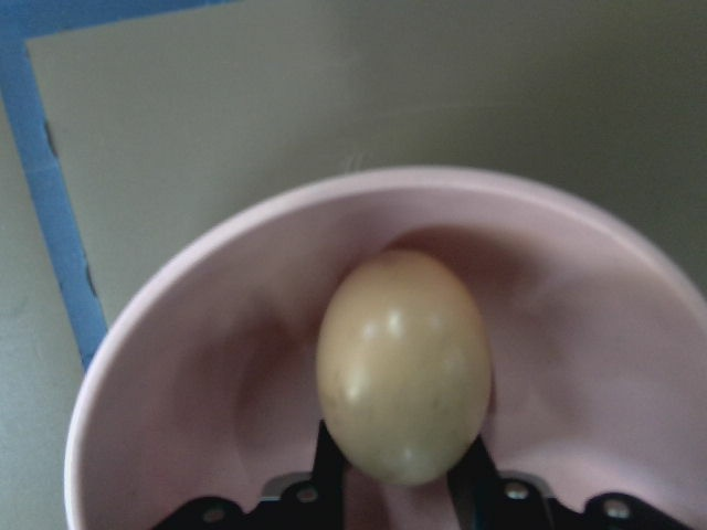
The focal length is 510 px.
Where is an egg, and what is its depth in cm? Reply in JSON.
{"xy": [403, 358], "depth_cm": 10.9}
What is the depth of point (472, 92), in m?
0.137
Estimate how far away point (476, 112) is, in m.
0.138
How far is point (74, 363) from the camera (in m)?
0.151
